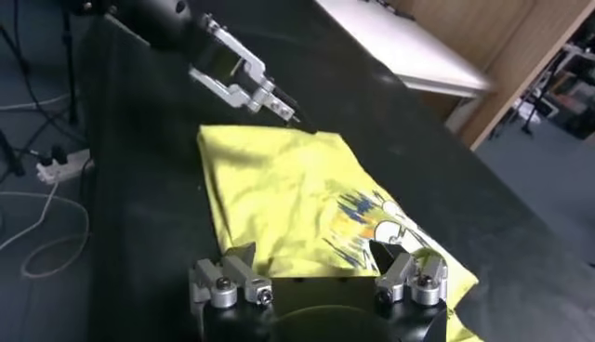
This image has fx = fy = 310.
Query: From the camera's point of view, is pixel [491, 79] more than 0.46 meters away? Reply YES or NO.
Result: YES
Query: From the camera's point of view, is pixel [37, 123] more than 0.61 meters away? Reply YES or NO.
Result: YES
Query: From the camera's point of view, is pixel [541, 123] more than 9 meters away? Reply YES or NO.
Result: NO
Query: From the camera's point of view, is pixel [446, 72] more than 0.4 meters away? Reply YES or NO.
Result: YES
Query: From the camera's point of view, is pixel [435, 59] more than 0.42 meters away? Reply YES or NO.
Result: YES
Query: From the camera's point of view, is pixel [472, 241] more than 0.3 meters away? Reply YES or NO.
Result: YES
